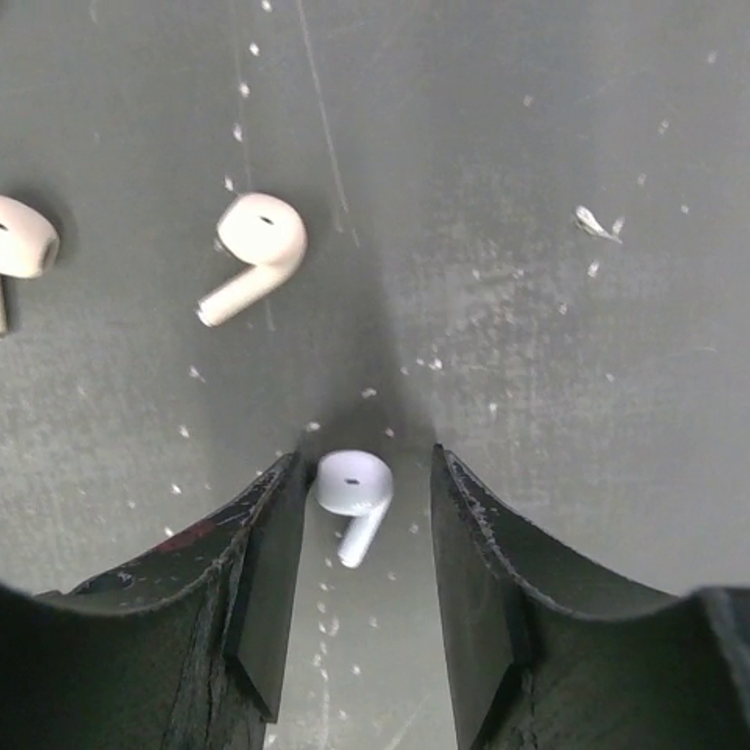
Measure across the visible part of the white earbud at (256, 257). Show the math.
True size: about 2.6 cm
Endpoints: (244, 308), (271, 198)
Size in the image = sqrt((271 - 244)^2 + (308 - 198)^2) = 113 px
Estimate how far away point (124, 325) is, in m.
0.140
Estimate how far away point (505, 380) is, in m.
0.150
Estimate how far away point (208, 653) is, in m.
0.063
